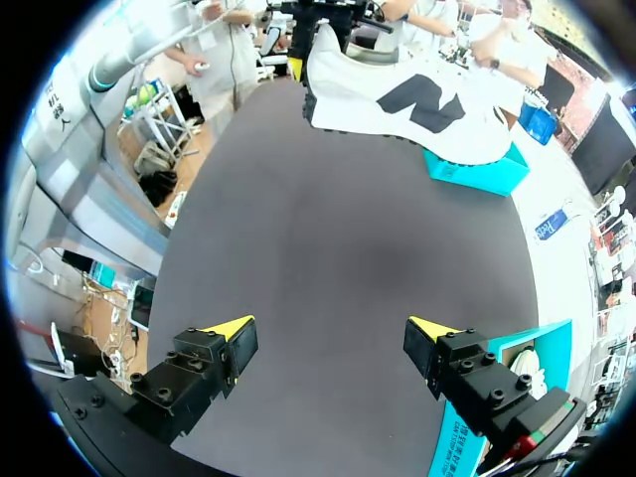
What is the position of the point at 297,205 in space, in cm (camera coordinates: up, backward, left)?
(8.5, -44.2, 7.4)

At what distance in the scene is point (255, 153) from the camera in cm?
51.3

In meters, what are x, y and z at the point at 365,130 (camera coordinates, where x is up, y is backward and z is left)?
(0.126, -0.205, -0.037)

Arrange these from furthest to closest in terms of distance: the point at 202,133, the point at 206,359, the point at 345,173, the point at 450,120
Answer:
the point at 202,133, the point at 345,173, the point at 450,120, the point at 206,359

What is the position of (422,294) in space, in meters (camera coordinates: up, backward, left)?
(-0.097, -0.368, -0.175)

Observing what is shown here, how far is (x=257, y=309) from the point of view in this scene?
0.351 m

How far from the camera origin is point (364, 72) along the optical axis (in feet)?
0.502

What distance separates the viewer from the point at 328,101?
7.29 inches

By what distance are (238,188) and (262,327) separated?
32.7cm

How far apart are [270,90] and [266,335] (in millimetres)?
902

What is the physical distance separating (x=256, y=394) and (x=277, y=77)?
9.985ft

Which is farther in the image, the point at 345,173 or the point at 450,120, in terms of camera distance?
the point at 345,173

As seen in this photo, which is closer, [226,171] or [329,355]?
[329,355]

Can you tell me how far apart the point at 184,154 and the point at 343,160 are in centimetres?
199.7

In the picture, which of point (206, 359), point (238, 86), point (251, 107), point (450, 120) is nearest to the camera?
point (206, 359)

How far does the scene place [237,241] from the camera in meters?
0.404

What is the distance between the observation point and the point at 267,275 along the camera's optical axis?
37.8cm

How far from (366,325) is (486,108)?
373 mm

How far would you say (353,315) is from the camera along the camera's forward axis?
0.352 meters

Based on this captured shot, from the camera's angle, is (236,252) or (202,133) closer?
(236,252)

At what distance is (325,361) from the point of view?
0.318 m

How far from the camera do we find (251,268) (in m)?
0.382

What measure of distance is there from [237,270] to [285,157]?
12.28 inches
